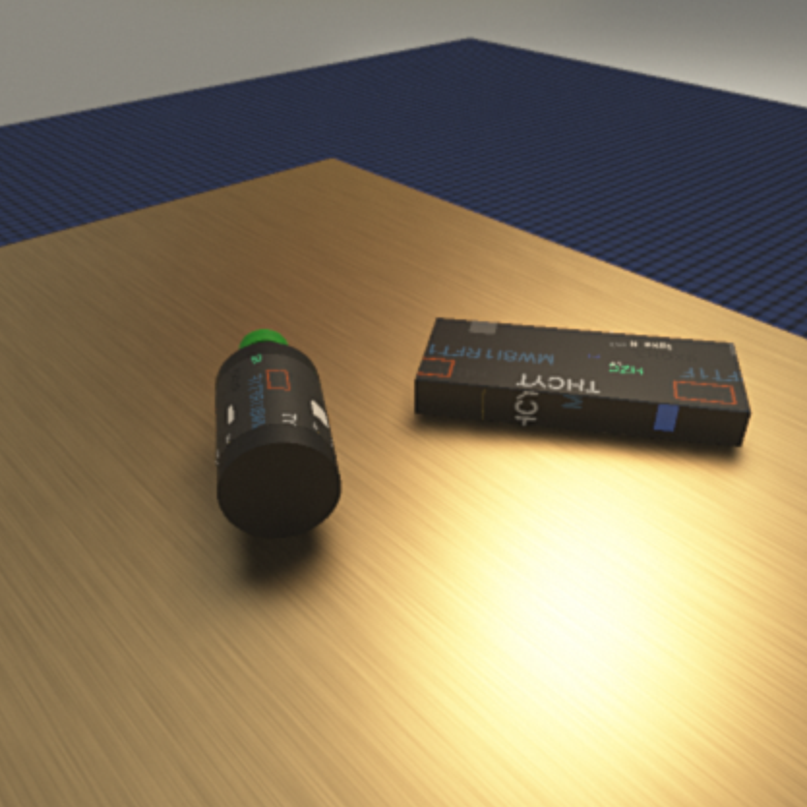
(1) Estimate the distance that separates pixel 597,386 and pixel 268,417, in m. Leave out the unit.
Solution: 0.192
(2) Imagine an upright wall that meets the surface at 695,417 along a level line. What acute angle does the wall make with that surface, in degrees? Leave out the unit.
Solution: 2
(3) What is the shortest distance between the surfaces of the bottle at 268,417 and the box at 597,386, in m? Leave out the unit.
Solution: 0.054
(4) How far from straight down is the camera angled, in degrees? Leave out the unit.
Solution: 56
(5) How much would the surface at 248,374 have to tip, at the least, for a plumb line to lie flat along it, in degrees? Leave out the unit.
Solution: 72
